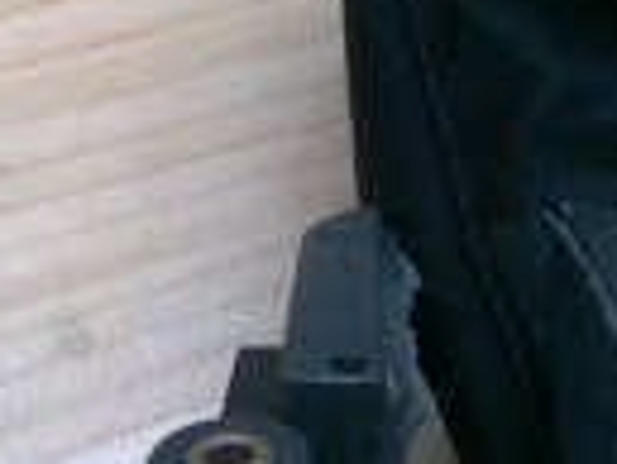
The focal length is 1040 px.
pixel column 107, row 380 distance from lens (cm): 14.3
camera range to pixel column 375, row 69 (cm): 10.2
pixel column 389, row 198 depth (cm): 10.3
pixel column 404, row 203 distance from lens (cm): 10.0
